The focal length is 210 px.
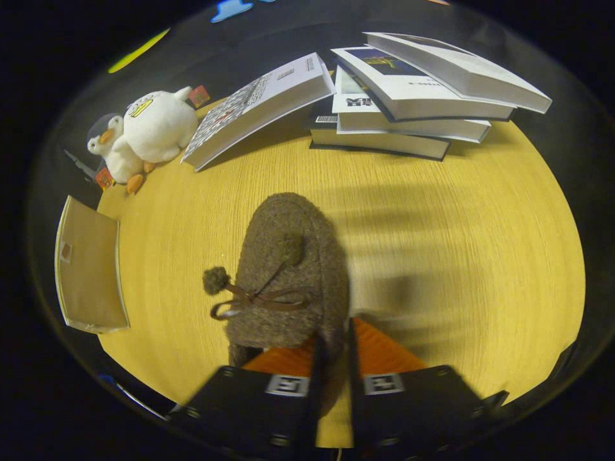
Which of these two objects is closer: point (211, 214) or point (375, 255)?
point (375, 255)

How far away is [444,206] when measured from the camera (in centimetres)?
18.2

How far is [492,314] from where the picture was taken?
12.6 cm

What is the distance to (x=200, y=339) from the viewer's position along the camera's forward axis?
0.189m

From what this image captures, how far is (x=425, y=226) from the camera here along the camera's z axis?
18.0 cm

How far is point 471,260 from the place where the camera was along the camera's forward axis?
0.155m

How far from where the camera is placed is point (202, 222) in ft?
0.812

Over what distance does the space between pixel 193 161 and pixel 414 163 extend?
1.013ft

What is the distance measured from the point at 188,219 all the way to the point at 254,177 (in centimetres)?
11.8

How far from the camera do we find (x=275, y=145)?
0.271 m

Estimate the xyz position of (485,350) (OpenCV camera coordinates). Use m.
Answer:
(0.176, 0.145, 0.111)

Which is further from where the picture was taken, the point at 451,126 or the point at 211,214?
the point at 211,214

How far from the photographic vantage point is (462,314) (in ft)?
0.454

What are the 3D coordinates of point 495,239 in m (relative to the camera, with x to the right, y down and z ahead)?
(0.200, 0.011, 0.153)

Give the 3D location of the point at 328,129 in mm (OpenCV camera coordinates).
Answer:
(19, -128, 200)

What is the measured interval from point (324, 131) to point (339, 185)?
74 millimetres

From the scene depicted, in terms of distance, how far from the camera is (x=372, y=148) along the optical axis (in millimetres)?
224

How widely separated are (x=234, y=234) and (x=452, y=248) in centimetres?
23.5

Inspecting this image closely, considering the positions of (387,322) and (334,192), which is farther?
(334,192)

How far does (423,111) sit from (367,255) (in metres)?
0.159

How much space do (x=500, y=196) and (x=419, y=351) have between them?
226 millimetres
